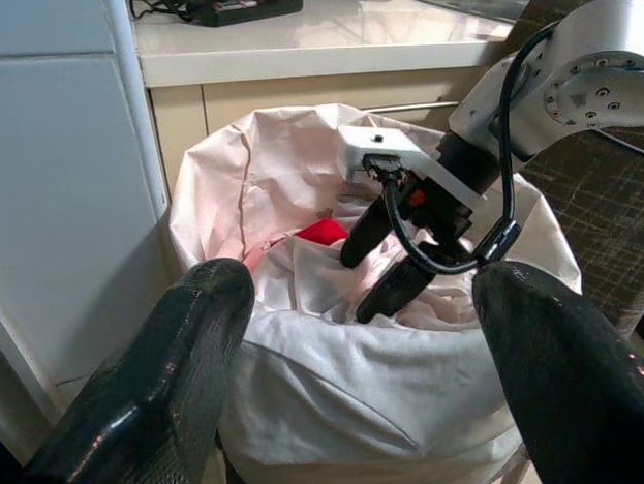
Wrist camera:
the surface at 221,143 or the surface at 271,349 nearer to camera the surface at 271,349
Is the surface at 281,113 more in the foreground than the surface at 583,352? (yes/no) no
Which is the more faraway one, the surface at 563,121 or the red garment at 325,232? the red garment at 325,232
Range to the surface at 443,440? 253 mm
